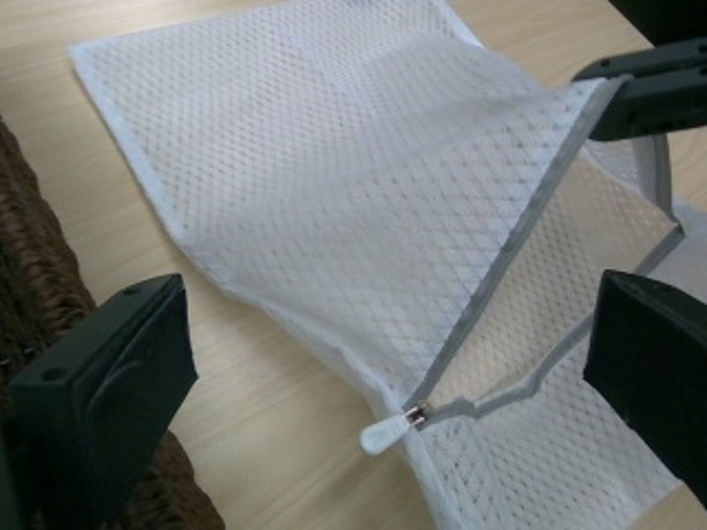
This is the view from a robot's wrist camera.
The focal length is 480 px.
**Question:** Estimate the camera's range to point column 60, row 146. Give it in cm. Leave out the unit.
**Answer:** 26.7

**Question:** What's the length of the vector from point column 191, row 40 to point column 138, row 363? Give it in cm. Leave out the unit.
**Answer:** 30.6

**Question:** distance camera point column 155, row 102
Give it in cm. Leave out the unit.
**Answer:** 29.4

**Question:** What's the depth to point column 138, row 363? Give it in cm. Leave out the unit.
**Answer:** 7.3

